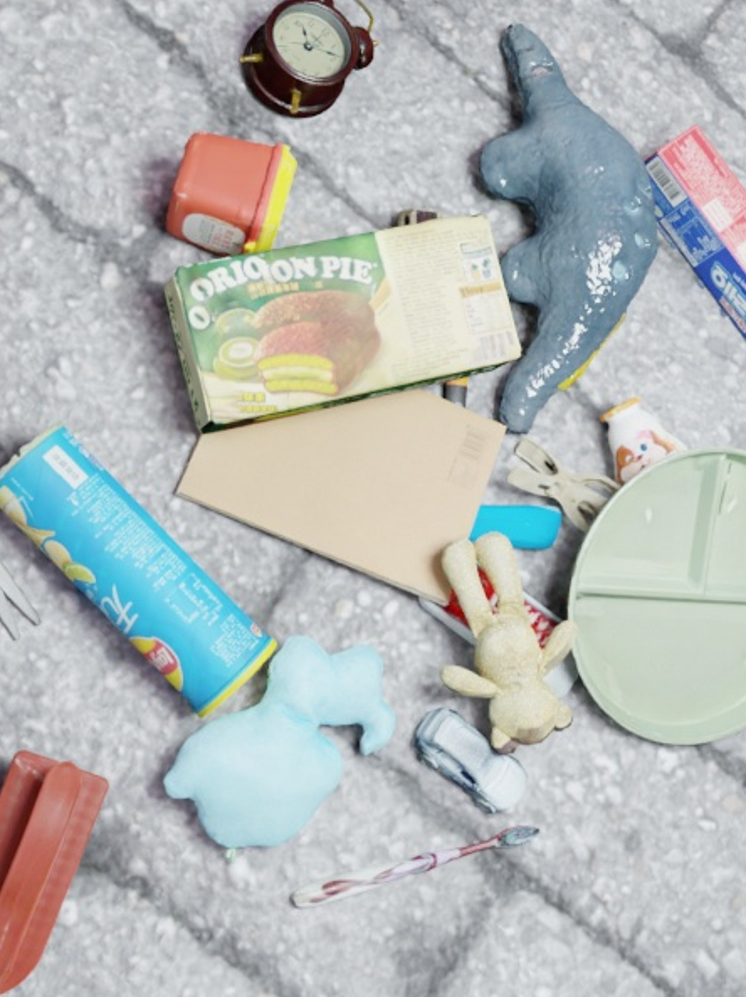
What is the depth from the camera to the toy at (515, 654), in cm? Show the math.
Opposite edges: (501, 533), (501, 751)
Real size across the line of sight ≈ 15.6 cm
Size in the image = 751 - 533 = 218 px
Focal length ≈ 1540 px
Distance = focal length * real size / size in the image = 1540 * 15.6 / 218 = 110.2 cm
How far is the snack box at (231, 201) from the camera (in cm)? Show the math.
Opposite edges: (243, 140), (215, 254)
Real size across the line of sight ≈ 8.6 cm
Size in the image = sqrt((243 - 215)^2 + (254 - 140)^2) = 117 px
Distance = focal length * real size / size in the image = 1540 * 8.6 / 117 = 113.2 cm
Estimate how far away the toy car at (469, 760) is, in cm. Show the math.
Opposite edges: (420, 721), (521, 802)
Real size across the line of sight ≈ 9.3 cm
Size in the image = sqrt((521 - 420)^2 + (802 - 721)^2) = 129 px
Distance = focal length * real size / size in the image = 1540 * 9.3 / 129 = 111.0 cm
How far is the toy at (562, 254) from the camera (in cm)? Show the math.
Opposite edges: (502, 31), (533, 423)
Real size across the line of sight ≈ 31.4 cm
Size in the image = sqrt((533 - 502)^2 + (423 - 31)^2) = 393 px
Distance = focal length * real size / size in the image = 1540 * 31.4 / 393 = 123.0 cm
